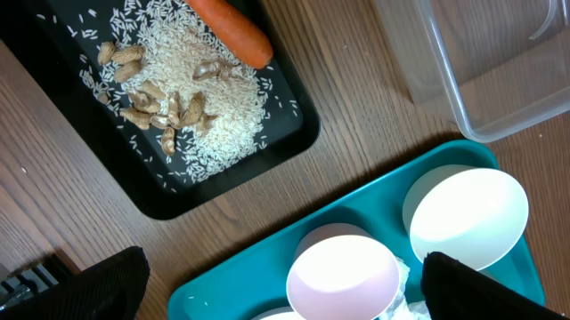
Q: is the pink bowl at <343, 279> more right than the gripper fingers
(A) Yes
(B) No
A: A
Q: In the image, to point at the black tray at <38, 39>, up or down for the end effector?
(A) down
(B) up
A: B
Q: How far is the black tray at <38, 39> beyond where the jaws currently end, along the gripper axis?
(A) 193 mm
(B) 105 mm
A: A
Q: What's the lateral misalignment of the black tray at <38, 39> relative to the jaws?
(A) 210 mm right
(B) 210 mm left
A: B
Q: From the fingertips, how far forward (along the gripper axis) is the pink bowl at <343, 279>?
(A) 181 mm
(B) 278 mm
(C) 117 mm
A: A
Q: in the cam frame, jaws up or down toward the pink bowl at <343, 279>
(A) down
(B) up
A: A
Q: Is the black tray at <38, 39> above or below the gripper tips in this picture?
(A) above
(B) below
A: A
